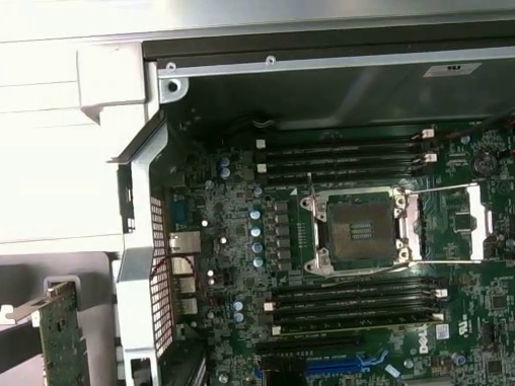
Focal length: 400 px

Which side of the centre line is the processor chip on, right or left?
right
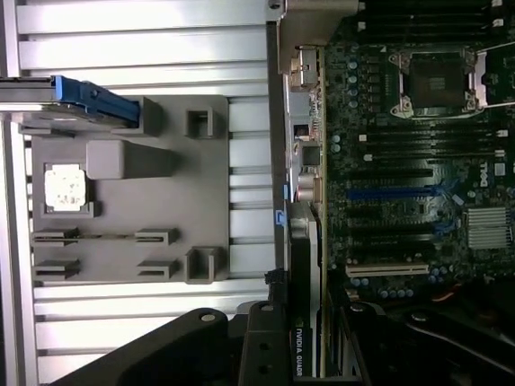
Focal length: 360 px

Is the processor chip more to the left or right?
left
